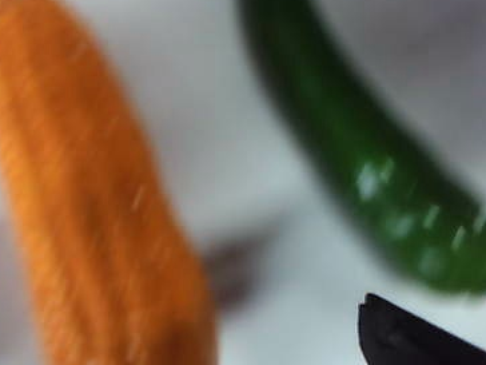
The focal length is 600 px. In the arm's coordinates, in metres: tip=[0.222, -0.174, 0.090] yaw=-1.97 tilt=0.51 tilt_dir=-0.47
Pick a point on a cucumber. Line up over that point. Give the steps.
Cucumber: at (351, 141)
Where the gripper would land: (157, 314)
Gap right in the image ~ 0.060 m
Gap up in the image ~ 0.050 m
Image right, in the arm's axes = (cos(yaw), sin(yaw)) = (cos(-1.97), sin(-1.97)) = (-0.389, -0.921)
Image up, in the arm's axes = (-sin(yaw), cos(yaw)) = (0.921, -0.389)
Move = gap right * image right + gap up * image up = 0.060 * (-0.389, -0.921) + 0.050 * (0.921, -0.389) = (0.023, -0.075) m
Target = tip + move = (0.222, -0.174) + (0.023, -0.075) = (0.245, -0.249) m
Length of the move = sqrt(0.023**2 + (-0.075)**2) = 0.078 m
Lined up to begin with (within 0.02 m)? 0.078 >= 0.02, so no
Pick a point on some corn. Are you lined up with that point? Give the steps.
Corn: at (98, 273)
Where the gripper would land: (157, 314)
Gap right in the image ~ -0.014 m
Gap up in the image ~ 0.010 m
Image right, in the arm's axes = (cos(yaw), sin(yaw)) = (cos(-1.97), sin(-1.97)) = (-0.389, -0.921)
Image up, in the arm's axes = (-sin(yaw), cos(yaw)) = (0.921, -0.389)
Move = gap right * image right + gap up * image up = -0.014 * (-0.389, -0.921) + 0.010 * (0.921, -0.389) = (0.015, 0.009) m
Target = tip + move = (0.222, -0.174) + (0.015, 0.009) = (0.237, -0.165) m
Length of the move = sqrt(0.015**2 + 0.009**2) = 0.017 m
Lined up (within 0.02 m)? 0.017 < 0.02, so yes
